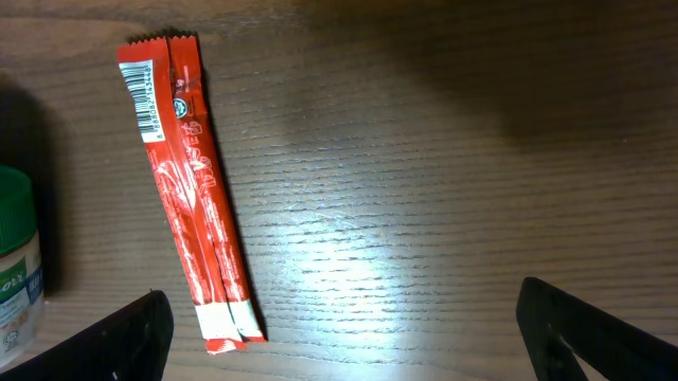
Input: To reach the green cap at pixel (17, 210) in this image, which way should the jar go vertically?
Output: up
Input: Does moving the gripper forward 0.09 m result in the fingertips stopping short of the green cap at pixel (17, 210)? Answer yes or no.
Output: No
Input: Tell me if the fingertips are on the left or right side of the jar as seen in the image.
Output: right
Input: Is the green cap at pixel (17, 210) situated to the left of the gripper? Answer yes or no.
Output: Yes
